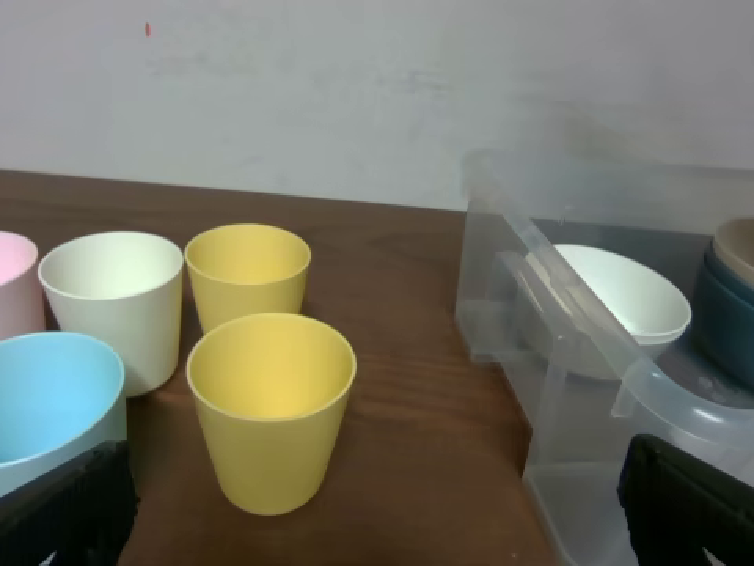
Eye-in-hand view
Is 'go left' good advice for getting the gripper to the pale white cup at pixel (110, 274), judging by the camera view? yes
Facing the same way as the lens, would the pale white cup at pixel (110, 274) be off to your right or left? left
